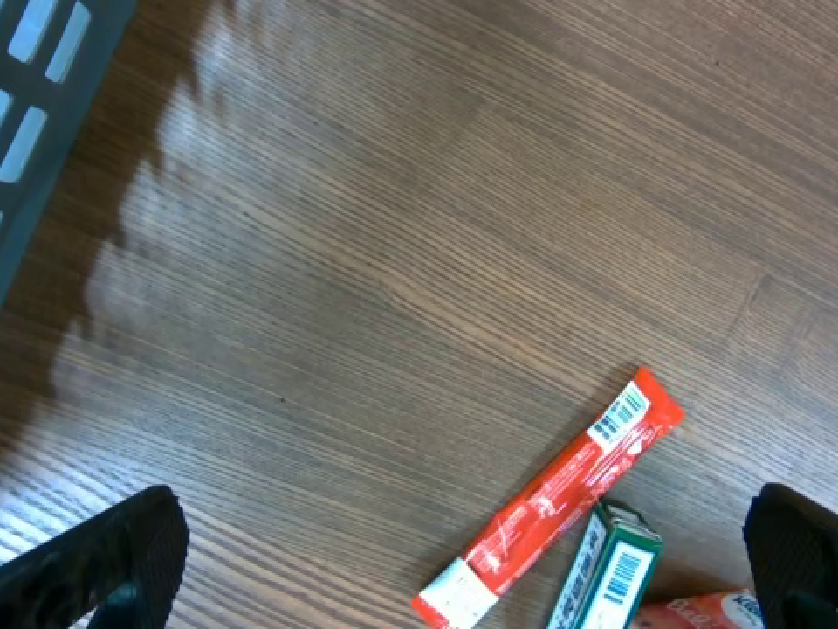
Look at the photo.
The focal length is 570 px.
If the red stick packet at (559,497) were slid sideways to the farther side edge of the photo, which edge would it reach, left or right?
Left.

If the gripper must move toward the red stick packet at (559,497), should it shift right or left in this view?
Right.

